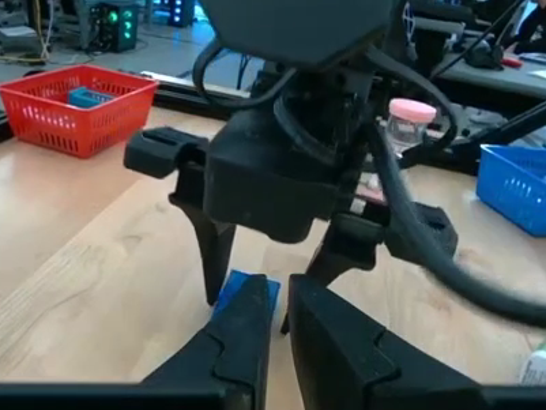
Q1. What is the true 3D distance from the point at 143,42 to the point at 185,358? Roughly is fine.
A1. 506 cm

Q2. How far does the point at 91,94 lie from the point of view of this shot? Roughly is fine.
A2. 51 cm

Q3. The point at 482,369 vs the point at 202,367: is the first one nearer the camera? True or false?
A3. False

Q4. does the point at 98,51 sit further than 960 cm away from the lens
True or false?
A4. False

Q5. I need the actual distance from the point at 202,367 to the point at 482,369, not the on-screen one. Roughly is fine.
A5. 27 cm

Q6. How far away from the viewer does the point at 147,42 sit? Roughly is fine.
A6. 464 cm

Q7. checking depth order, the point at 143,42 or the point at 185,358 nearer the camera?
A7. The point at 185,358

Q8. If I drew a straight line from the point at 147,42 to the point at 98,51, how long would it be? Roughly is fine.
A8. 67 cm

